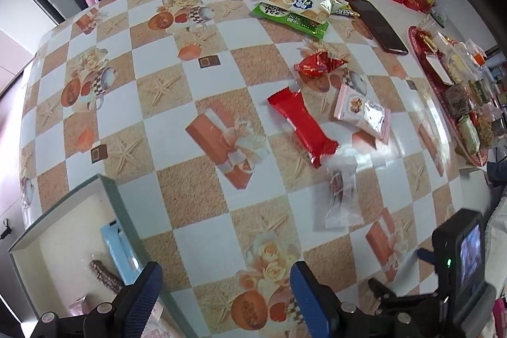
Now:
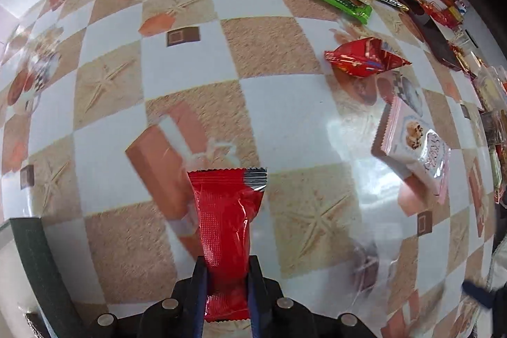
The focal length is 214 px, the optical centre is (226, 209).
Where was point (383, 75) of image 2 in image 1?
[334, 72]
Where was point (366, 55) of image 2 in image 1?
[317, 63]
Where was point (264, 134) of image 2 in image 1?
[264, 115]
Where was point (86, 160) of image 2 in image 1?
[157, 136]
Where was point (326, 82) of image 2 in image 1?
[296, 83]
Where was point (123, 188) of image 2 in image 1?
[186, 149]
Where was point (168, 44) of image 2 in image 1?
[201, 67]
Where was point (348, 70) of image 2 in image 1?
[309, 74]
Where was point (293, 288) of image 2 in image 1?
[295, 199]
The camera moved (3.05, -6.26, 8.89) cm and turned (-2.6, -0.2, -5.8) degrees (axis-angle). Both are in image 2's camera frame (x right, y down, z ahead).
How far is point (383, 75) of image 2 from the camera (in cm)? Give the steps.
In image 1: (334, 72)
Lens distortion: too large to triangulate
Depth ~ 11.5 cm
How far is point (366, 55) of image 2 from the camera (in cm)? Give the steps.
In image 1: (317, 63)
Lens distortion: too large to triangulate
Depth ~ 8.8 cm
